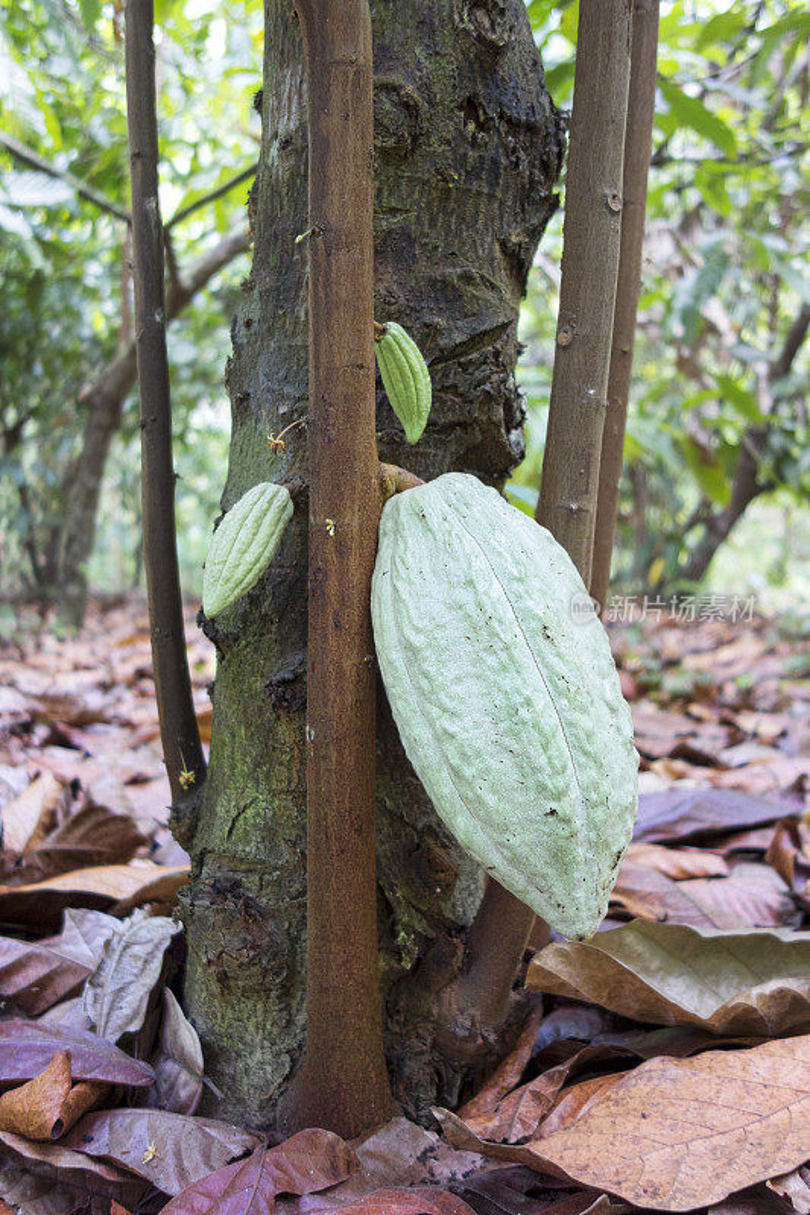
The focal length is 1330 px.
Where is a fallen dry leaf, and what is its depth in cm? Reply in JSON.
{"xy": [160, 1144], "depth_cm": 50.1}
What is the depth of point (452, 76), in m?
0.523
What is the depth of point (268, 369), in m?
0.538
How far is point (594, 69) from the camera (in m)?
0.518
